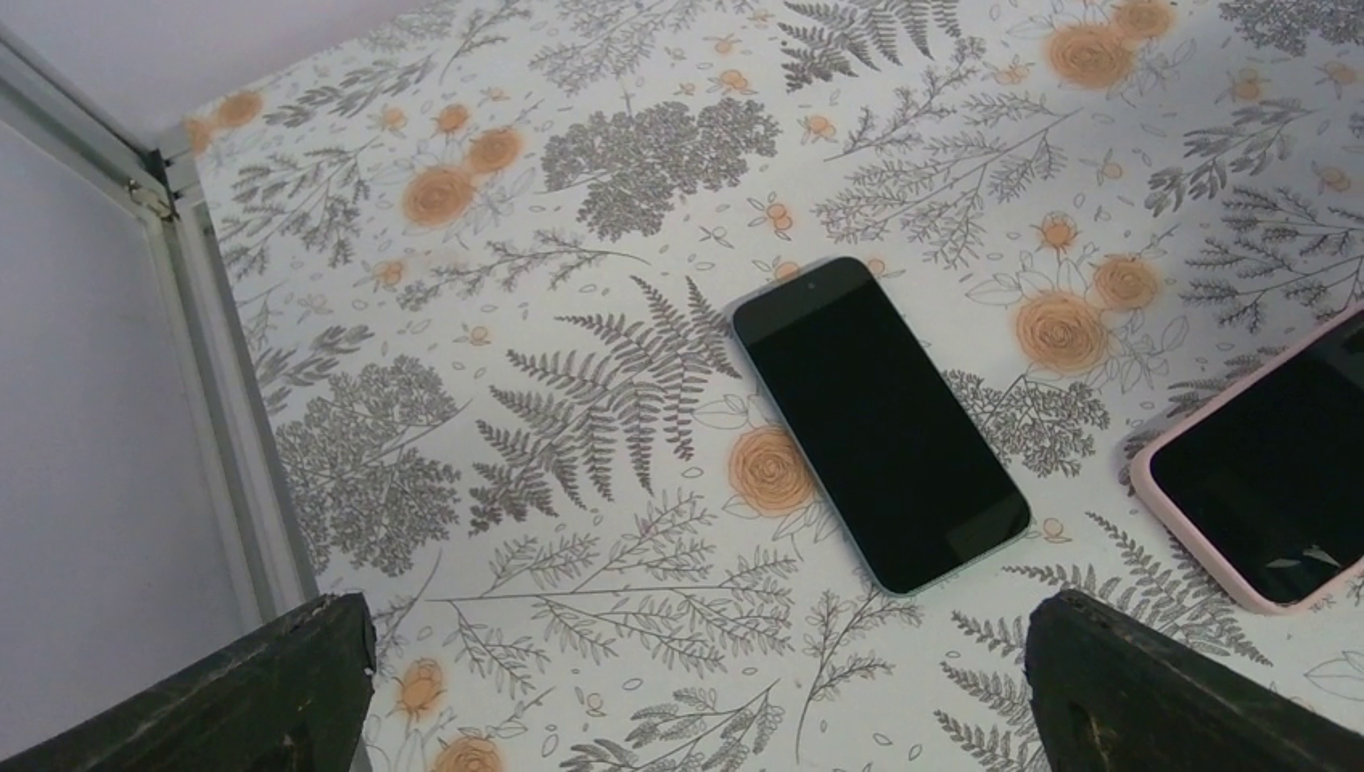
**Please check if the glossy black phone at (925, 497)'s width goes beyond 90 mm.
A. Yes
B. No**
B

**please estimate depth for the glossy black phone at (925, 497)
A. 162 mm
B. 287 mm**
B

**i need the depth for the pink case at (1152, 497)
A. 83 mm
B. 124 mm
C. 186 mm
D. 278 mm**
D

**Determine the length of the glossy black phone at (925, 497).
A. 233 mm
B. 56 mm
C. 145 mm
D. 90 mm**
C

